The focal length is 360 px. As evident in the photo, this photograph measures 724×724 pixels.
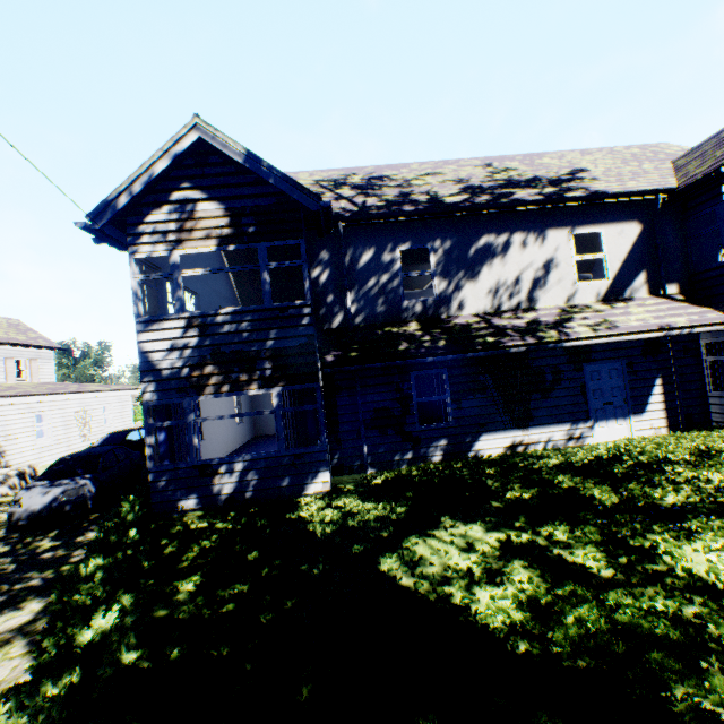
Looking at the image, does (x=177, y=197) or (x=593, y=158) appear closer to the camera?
(x=177, y=197)

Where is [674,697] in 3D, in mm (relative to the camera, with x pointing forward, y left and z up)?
(3135, -2709, -2905)

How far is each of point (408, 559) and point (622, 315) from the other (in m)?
8.61

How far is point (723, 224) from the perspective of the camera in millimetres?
9461

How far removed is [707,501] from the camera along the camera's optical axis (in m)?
6.36

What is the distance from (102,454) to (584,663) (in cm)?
1340

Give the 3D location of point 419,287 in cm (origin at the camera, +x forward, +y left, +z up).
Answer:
(2017, -318, 413)

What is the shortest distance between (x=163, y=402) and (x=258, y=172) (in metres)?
5.74

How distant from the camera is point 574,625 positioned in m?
3.92

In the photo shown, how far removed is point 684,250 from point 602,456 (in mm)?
6892

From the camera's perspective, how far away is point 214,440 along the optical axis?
13578 mm

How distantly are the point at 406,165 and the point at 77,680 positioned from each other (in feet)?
55.5

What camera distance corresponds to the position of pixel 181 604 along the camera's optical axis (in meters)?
4.98

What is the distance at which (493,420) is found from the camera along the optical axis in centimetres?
1002

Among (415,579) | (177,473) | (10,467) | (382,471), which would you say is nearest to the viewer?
(415,579)

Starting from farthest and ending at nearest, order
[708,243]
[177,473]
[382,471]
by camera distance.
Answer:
1. [708,243]
2. [382,471]
3. [177,473]

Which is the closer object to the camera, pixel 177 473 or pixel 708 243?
pixel 177 473

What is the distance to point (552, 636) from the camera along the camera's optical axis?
3.81m

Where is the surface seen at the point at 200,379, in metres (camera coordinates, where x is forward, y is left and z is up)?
(8.54, 3.80, -0.41)

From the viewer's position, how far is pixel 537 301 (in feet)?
33.6

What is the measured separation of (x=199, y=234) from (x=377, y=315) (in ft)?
15.9

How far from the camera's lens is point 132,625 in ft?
14.5

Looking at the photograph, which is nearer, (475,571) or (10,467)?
(475,571)
